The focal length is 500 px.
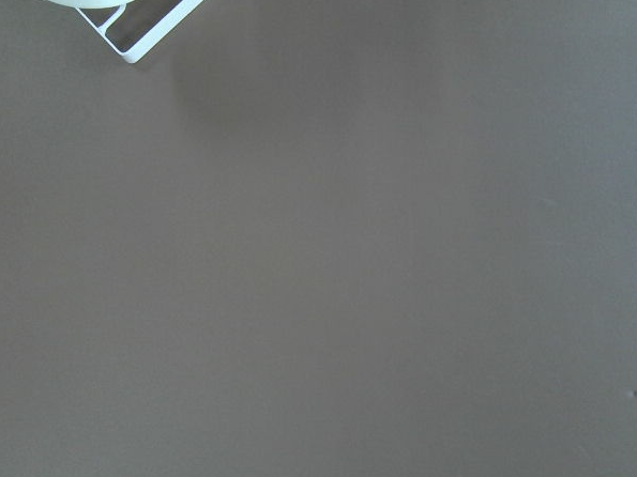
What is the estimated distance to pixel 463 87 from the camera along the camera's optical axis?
1.108 feet

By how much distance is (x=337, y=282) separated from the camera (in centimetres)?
33.1

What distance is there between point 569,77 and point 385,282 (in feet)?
0.610

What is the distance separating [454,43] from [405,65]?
0.037m

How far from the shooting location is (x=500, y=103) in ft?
1.102

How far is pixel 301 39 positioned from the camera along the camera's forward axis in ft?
1.131

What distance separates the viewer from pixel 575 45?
13.26 inches

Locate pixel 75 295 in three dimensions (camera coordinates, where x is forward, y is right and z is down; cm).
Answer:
(33.8, -16.4, 3.9)

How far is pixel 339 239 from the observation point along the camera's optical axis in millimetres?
334

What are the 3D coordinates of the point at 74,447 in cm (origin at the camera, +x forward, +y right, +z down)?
(33.0, -16.2, 13.9)

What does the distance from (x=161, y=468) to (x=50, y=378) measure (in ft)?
0.315

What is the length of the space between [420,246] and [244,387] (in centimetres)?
14.9

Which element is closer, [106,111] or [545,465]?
[545,465]

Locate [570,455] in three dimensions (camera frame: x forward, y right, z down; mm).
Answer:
(317, 163, 140)

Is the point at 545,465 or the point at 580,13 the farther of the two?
the point at 580,13

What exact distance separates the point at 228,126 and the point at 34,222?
0.148 meters

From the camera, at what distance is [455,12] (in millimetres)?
342

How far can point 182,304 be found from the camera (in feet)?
1.097

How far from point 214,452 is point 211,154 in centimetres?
19.9

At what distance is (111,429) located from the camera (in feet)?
1.083

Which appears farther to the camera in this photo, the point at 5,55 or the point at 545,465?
the point at 5,55
